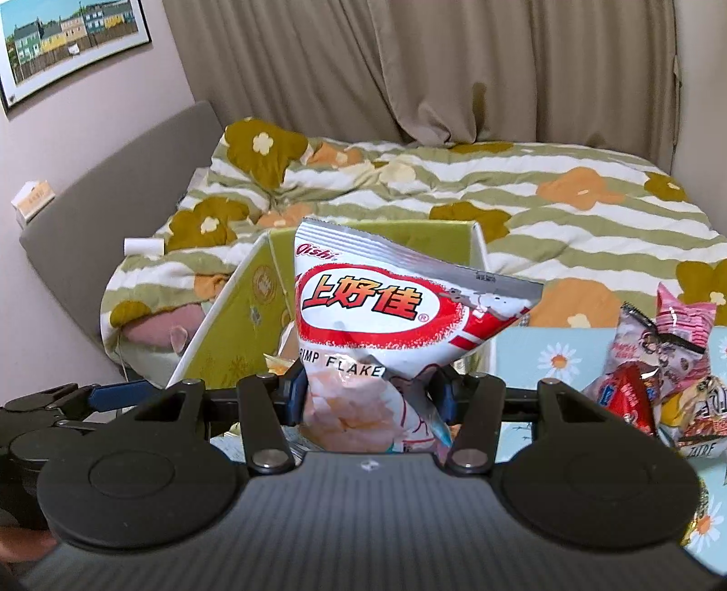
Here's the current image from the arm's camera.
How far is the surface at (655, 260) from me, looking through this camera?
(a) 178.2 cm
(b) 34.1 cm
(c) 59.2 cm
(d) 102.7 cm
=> (c) 59.2 cm
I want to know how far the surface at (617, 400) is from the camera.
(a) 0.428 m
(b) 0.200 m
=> (b) 0.200 m
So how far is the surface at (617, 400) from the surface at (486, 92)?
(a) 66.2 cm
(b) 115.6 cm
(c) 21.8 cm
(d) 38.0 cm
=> (b) 115.6 cm
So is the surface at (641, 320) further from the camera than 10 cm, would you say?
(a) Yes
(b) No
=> (a) Yes
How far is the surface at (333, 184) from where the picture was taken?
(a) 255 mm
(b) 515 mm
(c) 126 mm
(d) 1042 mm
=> (d) 1042 mm
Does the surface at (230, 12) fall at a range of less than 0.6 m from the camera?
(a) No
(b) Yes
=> (a) No
